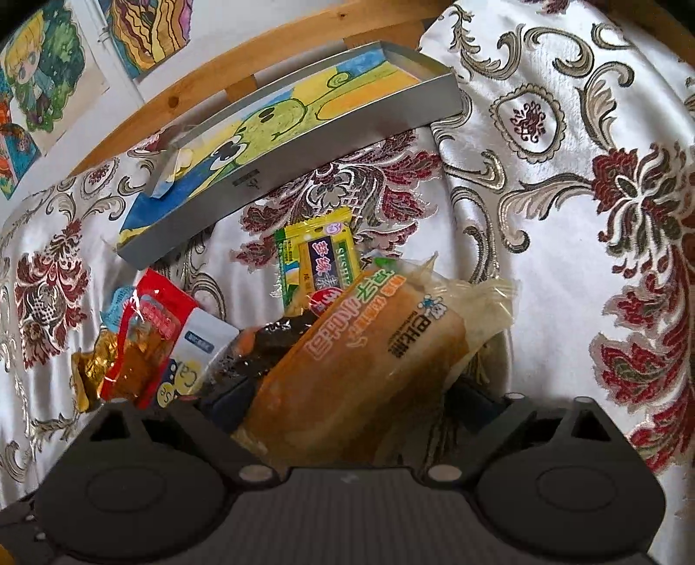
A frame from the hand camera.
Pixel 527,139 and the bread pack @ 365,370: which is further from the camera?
pixel 527,139
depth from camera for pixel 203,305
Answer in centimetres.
22.4
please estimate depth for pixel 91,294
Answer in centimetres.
26.1
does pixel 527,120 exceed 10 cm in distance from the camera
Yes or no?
Yes.
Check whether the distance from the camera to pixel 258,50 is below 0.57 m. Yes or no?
Yes.
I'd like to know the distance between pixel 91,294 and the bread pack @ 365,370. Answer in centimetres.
32.0
